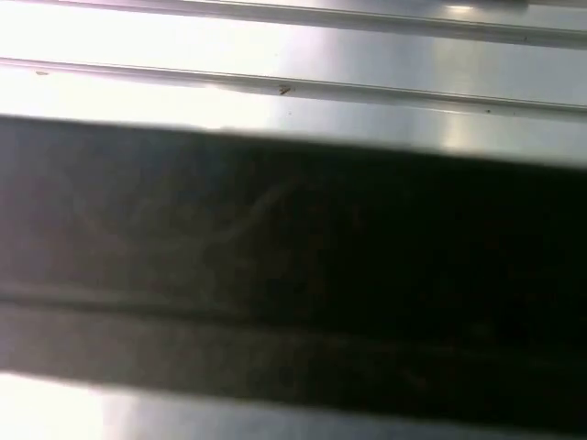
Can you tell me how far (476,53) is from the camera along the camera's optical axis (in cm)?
19.1

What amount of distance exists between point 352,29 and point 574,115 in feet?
0.41

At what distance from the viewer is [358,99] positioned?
0.637 feet

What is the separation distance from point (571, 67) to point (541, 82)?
0.02m

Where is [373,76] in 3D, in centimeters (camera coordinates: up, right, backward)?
(7.9, 4.3, -19.3)

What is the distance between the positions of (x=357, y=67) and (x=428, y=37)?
4.1 cm

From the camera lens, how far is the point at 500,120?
19.2 centimetres

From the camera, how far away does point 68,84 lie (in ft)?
0.65

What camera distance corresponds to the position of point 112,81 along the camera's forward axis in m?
0.20

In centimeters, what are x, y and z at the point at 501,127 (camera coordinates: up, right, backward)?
(5.2, 11.1, -19.2)

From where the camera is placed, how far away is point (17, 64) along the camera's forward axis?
7.75 inches

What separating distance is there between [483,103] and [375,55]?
0.06 meters

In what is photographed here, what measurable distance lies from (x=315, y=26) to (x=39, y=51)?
0.15 metres

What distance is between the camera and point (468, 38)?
191 mm

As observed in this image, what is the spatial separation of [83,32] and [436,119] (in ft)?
0.65

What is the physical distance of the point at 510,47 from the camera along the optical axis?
0.623ft

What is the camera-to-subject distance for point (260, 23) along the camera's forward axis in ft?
0.64

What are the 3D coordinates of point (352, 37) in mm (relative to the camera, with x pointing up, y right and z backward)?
(101, 32, -194)
